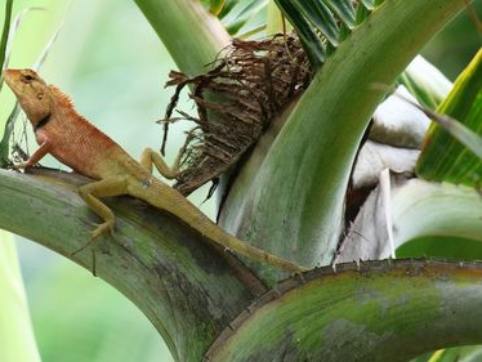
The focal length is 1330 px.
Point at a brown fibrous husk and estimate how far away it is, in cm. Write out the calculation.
Position in the image: (235, 103)
Endpoints: (174, 186), (294, 35)
Size in the image = sqrt((294 - 174)**2 + (186 - 35)**2) = 193 px
Actual size ~ 9.6 cm
Depth = focal length * actual size / size in the image = 1330 * 9.6 / 193 = 66.2 cm
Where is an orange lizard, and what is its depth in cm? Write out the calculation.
Position in the image: (111, 165)
Endpoints: (3, 75), (299, 271)
Size in the image = sqrt((299 - 3)**2 + (271 - 75)**2) = 355 px
Actual size ~ 20.4 cm
Depth = focal length * actual size / size in the image = 1330 * 20.4 / 355 = 76.4 cm
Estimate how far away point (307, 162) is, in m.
0.60
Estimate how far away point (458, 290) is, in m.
0.54
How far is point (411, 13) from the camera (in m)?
0.56
